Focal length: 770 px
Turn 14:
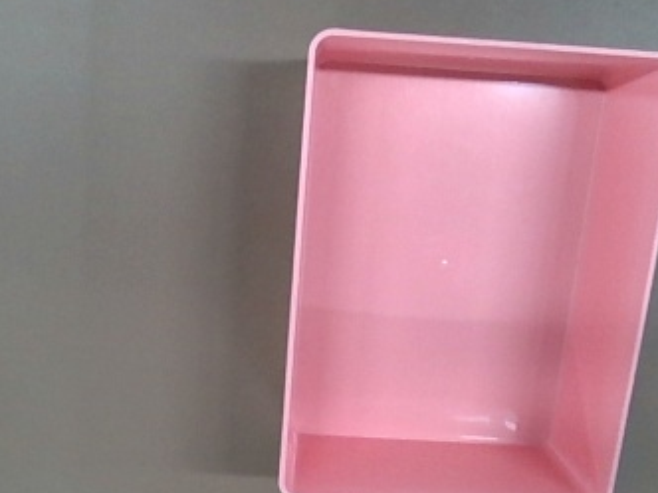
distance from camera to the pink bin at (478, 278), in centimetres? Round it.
62
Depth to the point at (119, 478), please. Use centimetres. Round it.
63
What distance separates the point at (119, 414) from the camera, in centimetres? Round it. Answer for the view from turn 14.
62
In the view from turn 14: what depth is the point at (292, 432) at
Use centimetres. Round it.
58
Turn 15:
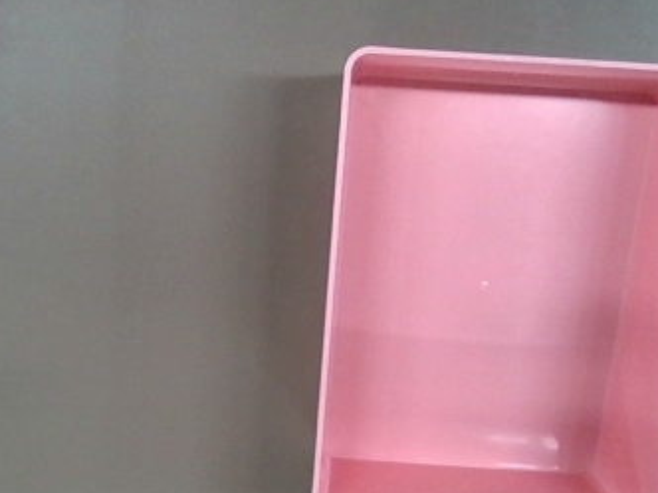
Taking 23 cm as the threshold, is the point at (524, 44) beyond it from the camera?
Yep
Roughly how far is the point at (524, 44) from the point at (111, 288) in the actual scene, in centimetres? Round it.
35
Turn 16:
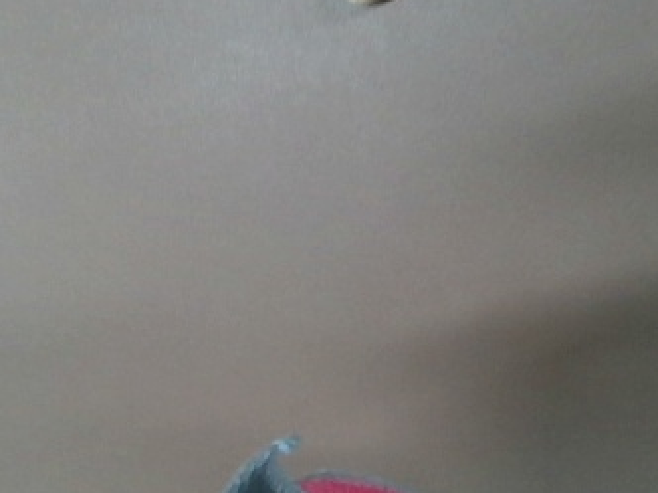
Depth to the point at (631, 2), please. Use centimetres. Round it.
27
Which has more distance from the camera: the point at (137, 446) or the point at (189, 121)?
point at (137, 446)
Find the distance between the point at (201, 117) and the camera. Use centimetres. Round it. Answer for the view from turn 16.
32
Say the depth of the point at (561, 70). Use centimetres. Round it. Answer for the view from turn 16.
29
